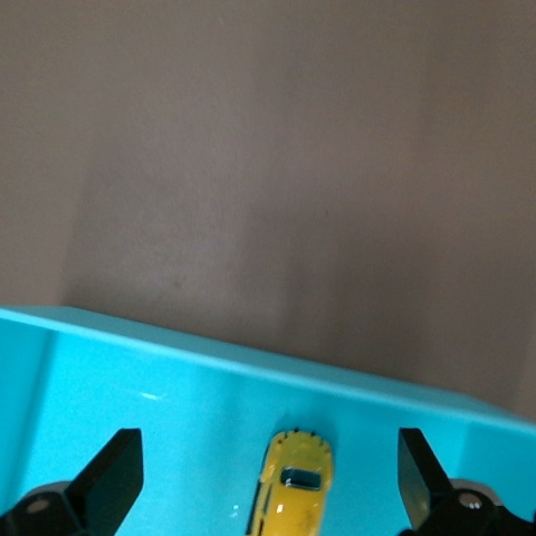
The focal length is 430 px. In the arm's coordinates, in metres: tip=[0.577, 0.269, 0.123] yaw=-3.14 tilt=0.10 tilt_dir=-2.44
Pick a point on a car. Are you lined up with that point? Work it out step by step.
Car: at (297, 489)
Going straight down, the gripper lands at: (269, 359)
Error right in the picture: about 0.015 m
Error up in the picture: about -0.066 m
Picture right, in the arm's axes = (cos(yaw), sin(yaw)) = (cos(-3.14), sin(-3.14)) = (-1.000, -0.002)
Picture up, in the arm's axes = (-sin(yaw), cos(yaw)) = (0.002, -1.000)
Move = error right * picture right + error up * picture up = 0.015 * (-1.000, -0.002) + (-0.066) * (0.002, -1.000) = (-0.015, 0.066) m
Goal = tip + move = (0.577, 0.269) + (-0.015, 0.066) = (0.562, 0.335) m
Length of the move = sqrt((-0.015)^2 + 0.066^2) = 0.068 m
Lined up (within 0.02 m)? 0.068 >= 0.02, so no
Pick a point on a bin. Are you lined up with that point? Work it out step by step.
Bin: at (73, 332)
Going straight down, the gripper lands at: (269, 359)
Error right in the picture: about -0.084 m
Error up in the picture: about 0.037 m
Picture right, in the arm's axes = (cos(yaw), sin(yaw)) = (cos(-3.14), sin(-3.14)) = (-1.000, -0.002)
Picture up, in the arm's axes = (-sin(yaw), cos(yaw)) = (0.002, -1.000)
Move = error right * picture right + error up * picture up = -0.084 * (-1.000, -0.002) + 0.037 * (0.002, -1.000) = (0.084, -0.037) m
Goal = tip + move = (0.577, 0.269) + (0.084, -0.037) = (0.661, 0.232) m
Length of the move = sqrt(0.084^2 + (-0.037)^2) = 0.092 m
Lined up (within 0.02 m)? 0.092 >= 0.02, so no
